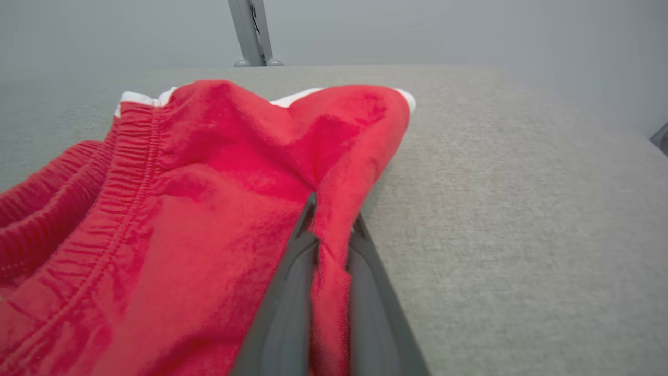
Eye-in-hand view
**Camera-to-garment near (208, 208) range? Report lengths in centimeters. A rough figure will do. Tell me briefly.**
13 centimeters, roughly.

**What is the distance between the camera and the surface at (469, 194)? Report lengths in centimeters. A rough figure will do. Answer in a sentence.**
I'd say 15 centimeters.

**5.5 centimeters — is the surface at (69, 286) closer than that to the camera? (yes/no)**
no

